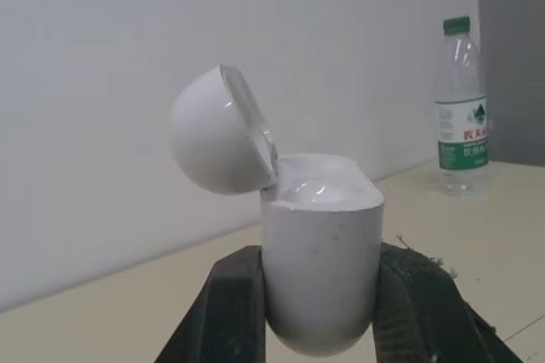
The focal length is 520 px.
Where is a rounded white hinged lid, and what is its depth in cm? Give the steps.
Pixel: (221, 144)
Edges: (192, 82), (245, 192)
Size in pixels = √((245 - 192)² + (192 - 82)²) = 122 px
Actual size ≈ 1.9 cm
Depth = focal length × actual size / size in pixels = 520 × 1.9 / 122 = 8.1 cm
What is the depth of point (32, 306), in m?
0.57
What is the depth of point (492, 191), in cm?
66.7
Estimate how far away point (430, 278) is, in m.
0.08
